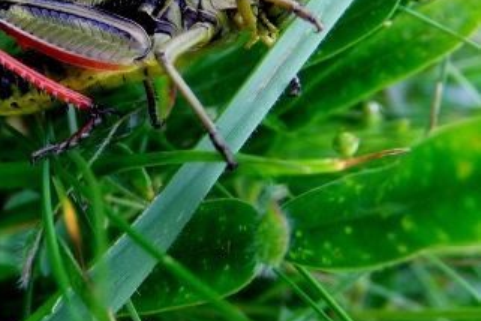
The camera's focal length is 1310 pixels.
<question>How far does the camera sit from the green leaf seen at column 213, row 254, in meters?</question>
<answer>0.113 meters</answer>
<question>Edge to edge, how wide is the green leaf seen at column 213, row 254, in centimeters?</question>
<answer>0.7 centimeters</answer>
